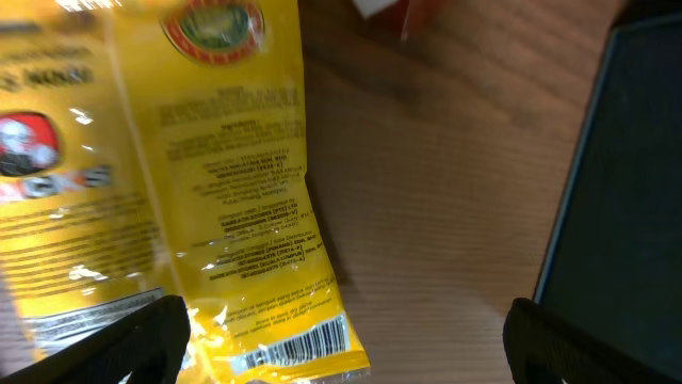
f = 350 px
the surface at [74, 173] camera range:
3.7 inches
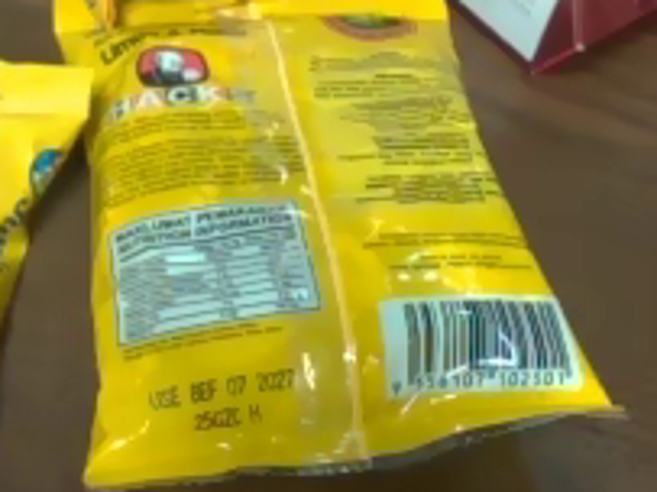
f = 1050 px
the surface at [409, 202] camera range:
9.5 inches
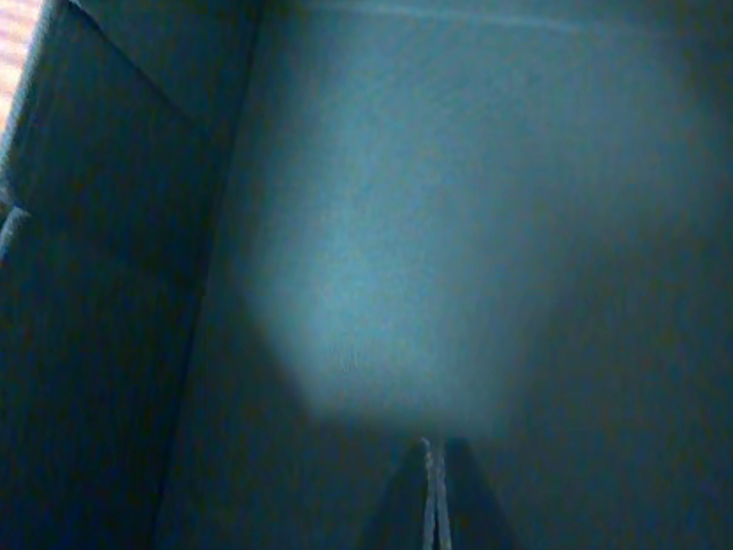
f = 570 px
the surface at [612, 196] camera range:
6.2 inches
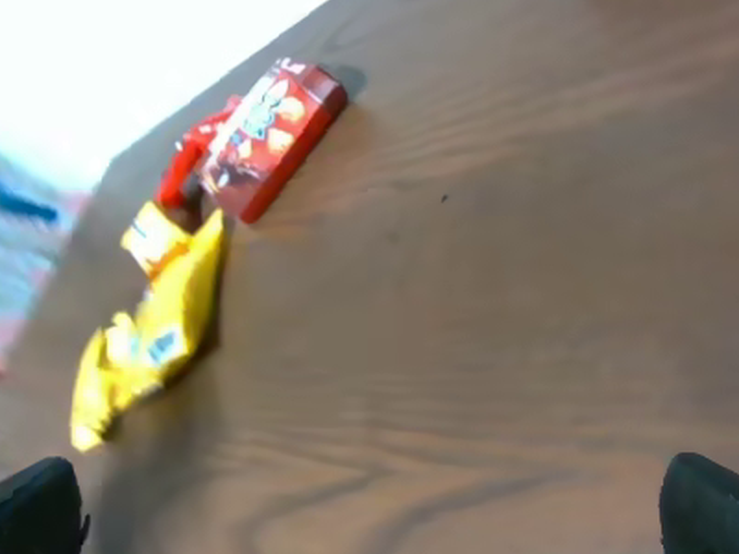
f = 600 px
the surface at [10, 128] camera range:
42.4 inches
